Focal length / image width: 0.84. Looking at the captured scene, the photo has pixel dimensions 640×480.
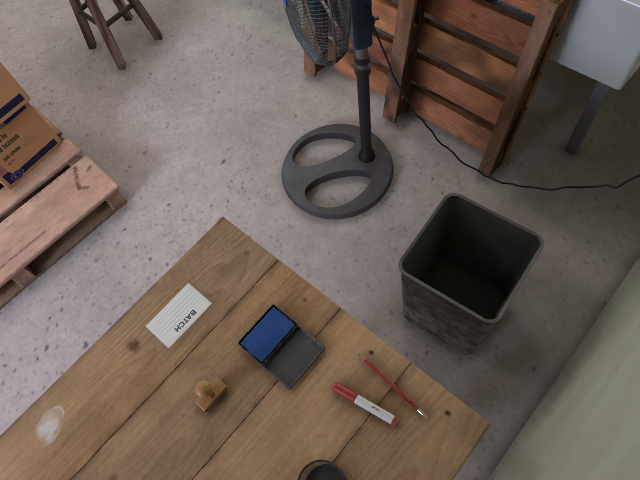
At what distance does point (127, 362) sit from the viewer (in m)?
1.11

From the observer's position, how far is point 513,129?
194.7 cm

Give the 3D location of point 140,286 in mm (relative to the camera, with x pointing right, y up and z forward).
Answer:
(-683, -177, 2046)

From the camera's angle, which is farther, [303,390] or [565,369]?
[565,369]

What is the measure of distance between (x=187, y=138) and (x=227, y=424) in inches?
62.63

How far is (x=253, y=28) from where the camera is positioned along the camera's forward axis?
103.28 inches

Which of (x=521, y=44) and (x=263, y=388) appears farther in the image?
(x=521, y=44)

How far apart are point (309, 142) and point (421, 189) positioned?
0.52 metres

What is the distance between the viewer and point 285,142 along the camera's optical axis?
228.6 centimetres

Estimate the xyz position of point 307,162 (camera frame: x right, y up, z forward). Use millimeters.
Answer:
(-52, 321, 2227)

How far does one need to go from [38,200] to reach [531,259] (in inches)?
71.72

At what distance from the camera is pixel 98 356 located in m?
1.13

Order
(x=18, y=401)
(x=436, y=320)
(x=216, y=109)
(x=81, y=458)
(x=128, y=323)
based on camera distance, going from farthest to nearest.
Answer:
(x=216, y=109), (x=18, y=401), (x=436, y=320), (x=128, y=323), (x=81, y=458)

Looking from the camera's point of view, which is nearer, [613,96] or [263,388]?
[263,388]

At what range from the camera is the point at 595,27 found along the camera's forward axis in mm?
1609

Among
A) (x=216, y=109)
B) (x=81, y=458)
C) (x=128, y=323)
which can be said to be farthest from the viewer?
(x=216, y=109)

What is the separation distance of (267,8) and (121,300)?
160.1 cm

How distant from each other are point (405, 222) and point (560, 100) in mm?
865

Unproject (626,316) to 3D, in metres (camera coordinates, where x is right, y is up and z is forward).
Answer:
(0.737, -0.184, 1.295)

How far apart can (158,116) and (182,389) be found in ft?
5.46

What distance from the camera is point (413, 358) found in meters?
1.81

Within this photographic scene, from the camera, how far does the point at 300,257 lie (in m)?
2.03

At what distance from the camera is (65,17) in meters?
2.81
